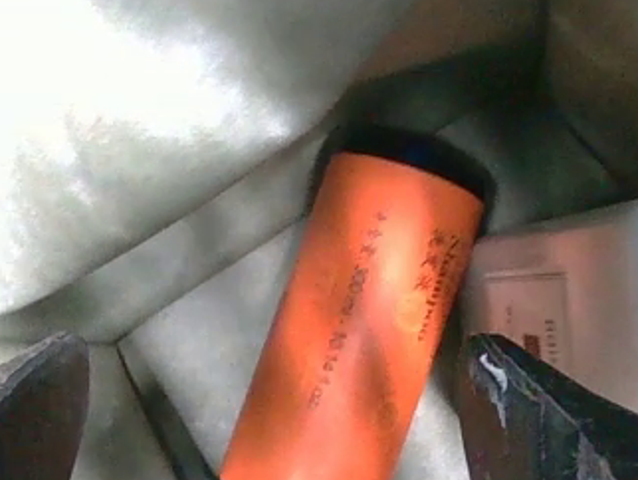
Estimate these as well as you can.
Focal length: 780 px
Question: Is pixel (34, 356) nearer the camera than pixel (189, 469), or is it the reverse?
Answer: Pixel (34, 356).

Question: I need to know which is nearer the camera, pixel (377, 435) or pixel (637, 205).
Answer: Pixel (637, 205).

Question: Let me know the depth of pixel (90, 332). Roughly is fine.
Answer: 27cm.

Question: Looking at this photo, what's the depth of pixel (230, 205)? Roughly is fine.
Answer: 27cm.

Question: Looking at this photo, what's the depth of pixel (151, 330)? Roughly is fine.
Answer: 28cm.

